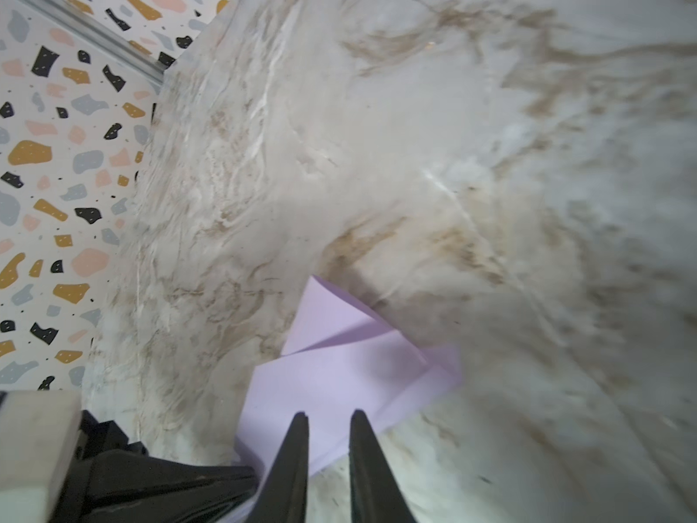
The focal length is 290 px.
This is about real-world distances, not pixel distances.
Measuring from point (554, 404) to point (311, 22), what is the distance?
28.9cm

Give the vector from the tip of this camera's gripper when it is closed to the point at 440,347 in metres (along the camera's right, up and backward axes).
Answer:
(0.044, 0.017, -0.029)

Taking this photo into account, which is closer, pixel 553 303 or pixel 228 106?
pixel 553 303

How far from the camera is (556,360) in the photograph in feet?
0.326

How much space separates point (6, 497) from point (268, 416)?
10.8 centimetres

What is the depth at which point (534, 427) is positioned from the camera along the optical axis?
99mm

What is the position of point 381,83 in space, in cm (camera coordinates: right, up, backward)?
(1.9, 10.0, -17.6)

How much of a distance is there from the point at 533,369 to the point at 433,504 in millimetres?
60

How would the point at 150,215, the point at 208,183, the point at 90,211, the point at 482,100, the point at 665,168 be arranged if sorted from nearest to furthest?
the point at 665,168
the point at 482,100
the point at 208,183
the point at 150,215
the point at 90,211

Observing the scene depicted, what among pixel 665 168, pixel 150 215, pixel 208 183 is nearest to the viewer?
pixel 665 168

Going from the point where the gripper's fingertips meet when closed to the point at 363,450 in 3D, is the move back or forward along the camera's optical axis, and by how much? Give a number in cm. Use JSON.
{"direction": "back", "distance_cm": 1.9}

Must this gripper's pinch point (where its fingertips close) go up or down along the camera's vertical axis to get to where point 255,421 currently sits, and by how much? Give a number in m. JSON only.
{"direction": "down", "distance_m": 0.042}

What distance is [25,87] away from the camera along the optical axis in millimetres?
489

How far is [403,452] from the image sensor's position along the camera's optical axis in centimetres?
12.4

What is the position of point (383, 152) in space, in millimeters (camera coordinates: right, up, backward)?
(19, 57, -164)

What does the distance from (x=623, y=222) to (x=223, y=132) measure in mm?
341

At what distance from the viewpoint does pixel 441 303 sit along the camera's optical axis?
127 millimetres

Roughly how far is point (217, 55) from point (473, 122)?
403mm

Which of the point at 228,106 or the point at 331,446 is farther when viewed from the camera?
the point at 228,106

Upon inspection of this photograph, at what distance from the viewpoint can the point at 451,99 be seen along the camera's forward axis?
14.3 cm

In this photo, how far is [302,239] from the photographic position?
0.636 ft

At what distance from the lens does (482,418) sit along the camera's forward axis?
10.9cm

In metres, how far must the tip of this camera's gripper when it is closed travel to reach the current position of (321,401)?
0.056

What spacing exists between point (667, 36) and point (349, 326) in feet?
0.475

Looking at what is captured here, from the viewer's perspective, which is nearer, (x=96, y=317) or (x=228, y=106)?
(x=228, y=106)

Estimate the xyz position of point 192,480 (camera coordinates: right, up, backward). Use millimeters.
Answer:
(-83, -108, -151)

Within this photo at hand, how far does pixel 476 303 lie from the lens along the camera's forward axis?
0.387ft
